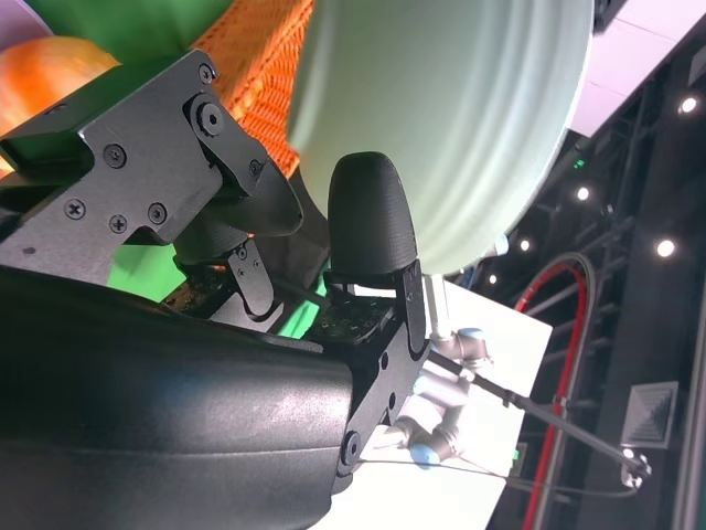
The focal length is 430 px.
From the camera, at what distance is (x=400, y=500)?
6.287ft

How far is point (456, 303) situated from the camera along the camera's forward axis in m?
2.097

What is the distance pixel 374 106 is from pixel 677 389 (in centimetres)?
358.8

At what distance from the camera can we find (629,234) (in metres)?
4.294

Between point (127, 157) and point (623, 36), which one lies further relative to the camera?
point (623, 36)

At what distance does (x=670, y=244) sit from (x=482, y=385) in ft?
11.096

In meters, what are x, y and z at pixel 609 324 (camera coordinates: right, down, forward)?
(2.506, 0.600, 4.240)

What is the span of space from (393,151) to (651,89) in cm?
543.0

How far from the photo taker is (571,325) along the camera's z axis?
4.742 metres

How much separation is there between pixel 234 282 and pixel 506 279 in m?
6.602

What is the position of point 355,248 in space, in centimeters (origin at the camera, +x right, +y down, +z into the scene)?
(-0.1, -0.4, 10.3)

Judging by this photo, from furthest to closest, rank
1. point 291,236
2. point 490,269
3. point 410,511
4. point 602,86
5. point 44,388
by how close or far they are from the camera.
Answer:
point 490,269 > point 602,86 > point 410,511 > point 291,236 > point 44,388

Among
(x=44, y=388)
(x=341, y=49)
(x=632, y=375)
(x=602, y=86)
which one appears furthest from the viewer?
(x=632, y=375)

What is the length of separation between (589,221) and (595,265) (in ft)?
2.125

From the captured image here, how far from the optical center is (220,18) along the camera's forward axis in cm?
41.5

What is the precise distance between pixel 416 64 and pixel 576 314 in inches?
203.30

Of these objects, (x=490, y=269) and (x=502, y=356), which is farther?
(x=490, y=269)

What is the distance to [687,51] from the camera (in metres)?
4.019

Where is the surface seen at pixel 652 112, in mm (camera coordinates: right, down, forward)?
(3038, -1569, 4373)

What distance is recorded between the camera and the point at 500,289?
20.833 ft

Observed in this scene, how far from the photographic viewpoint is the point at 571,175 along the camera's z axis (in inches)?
214.47

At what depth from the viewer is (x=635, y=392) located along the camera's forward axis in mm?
3284

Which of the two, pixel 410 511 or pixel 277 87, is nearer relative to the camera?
pixel 277 87
